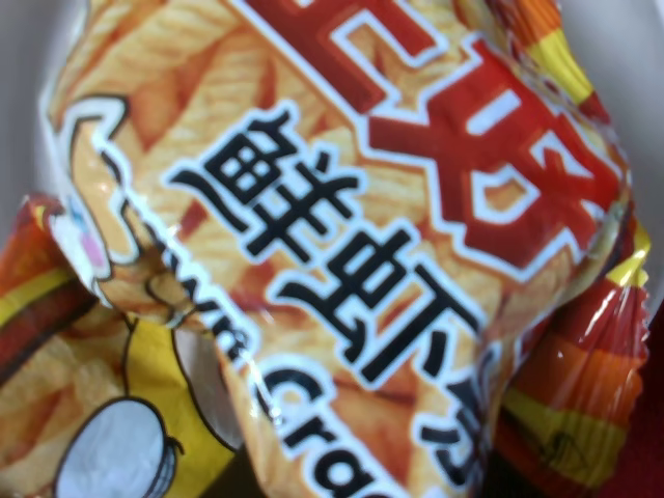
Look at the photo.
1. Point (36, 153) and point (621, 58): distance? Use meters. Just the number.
0.178
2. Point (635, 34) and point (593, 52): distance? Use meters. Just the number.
0.017
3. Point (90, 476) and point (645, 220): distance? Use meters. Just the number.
0.157
